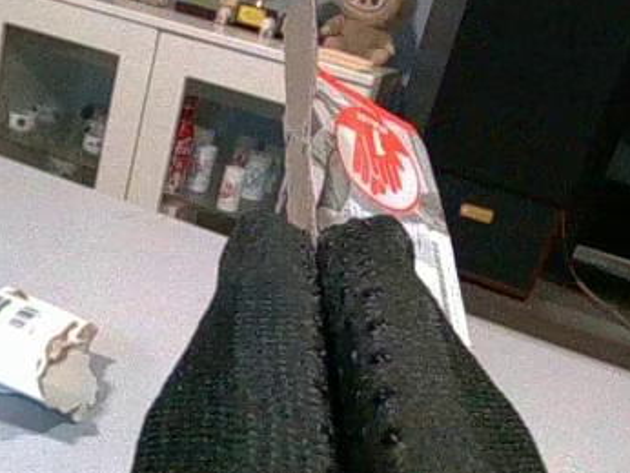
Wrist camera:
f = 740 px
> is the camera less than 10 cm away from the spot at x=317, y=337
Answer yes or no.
yes
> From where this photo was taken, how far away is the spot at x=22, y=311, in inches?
17.2 in
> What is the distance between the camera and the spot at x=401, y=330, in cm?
7.1 cm
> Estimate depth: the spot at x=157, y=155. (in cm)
123.0 cm
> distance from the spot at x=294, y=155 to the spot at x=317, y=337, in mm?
64 mm
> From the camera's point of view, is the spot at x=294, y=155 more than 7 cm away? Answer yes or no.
yes
